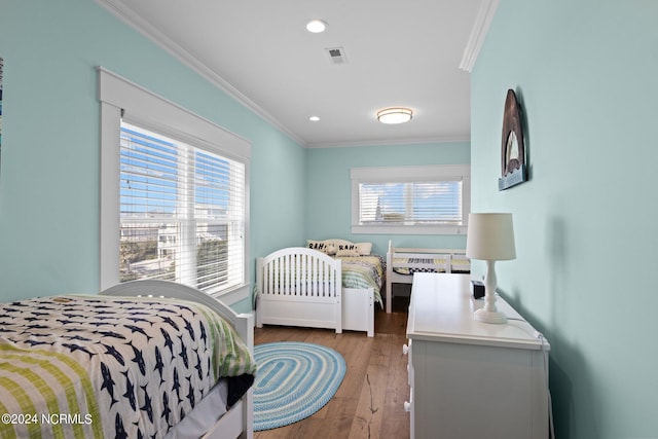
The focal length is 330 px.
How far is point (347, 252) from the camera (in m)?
4.94
